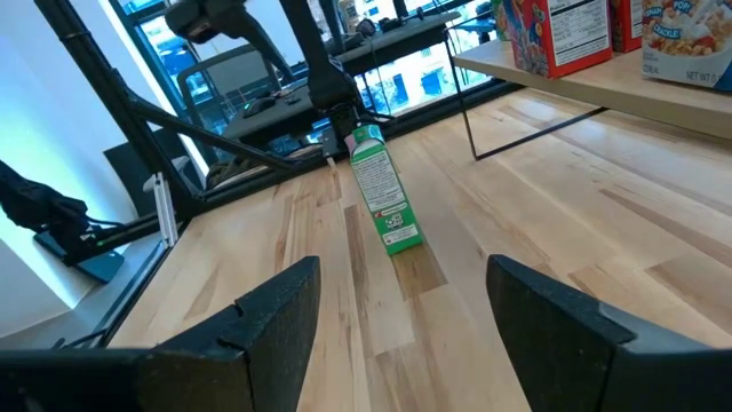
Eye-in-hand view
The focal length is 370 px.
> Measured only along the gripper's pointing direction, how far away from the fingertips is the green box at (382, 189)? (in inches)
10 inches
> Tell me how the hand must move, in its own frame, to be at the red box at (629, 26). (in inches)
right by 6 inches, up by 3 inches, forward by 7 inches
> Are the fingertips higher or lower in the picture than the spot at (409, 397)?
higher
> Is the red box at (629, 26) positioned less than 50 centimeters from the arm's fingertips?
yes
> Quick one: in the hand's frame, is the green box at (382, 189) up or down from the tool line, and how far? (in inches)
down by 2 inches
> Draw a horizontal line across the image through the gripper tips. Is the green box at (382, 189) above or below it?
above
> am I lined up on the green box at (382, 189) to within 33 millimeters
no
